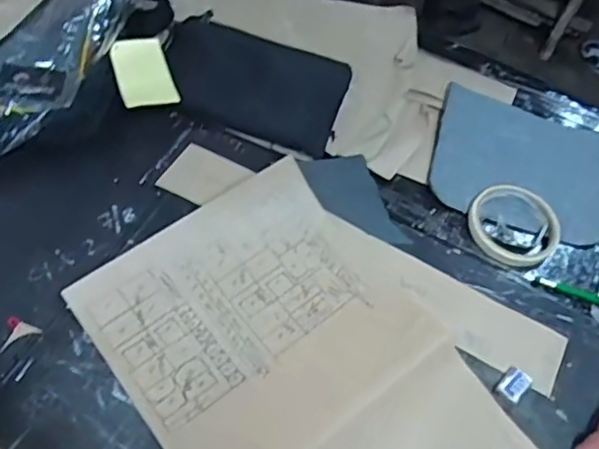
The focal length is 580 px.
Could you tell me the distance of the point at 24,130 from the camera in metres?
0.566

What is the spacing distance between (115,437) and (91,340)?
3.18 inches

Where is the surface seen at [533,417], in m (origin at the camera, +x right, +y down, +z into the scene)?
(0.189, 0.156, 0.473)

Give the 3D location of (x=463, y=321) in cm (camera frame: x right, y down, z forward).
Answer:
(14.3, 8.4, 51.0)

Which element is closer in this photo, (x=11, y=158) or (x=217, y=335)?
(x=217, y=335)

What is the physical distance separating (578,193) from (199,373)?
17.28 inches

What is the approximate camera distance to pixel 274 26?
70.8 centimetres

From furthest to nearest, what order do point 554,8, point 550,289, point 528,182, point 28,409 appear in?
point 554,8 > point 528,182 > point 550,289 > point 28,409

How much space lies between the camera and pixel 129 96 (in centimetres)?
58.9

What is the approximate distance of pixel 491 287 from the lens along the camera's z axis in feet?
1.754

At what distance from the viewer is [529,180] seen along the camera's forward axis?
2.050 ft

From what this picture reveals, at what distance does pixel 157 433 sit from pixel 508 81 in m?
0.565

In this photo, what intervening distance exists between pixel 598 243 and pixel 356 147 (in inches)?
10.45

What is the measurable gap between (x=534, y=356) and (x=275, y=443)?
9.09 inches

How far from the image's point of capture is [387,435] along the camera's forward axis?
449mm

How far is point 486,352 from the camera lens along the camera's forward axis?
1.630 ft

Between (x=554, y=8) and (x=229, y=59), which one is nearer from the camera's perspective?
(x=229, y=59)

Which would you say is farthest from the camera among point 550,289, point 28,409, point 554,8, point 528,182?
point 554,8

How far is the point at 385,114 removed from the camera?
65.3 cm

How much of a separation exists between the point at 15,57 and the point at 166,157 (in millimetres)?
178

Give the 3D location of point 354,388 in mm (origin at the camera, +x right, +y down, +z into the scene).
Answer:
(44, 130, 463)

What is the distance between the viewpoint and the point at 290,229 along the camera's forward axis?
1.742 ft

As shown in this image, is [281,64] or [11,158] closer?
[11,158]
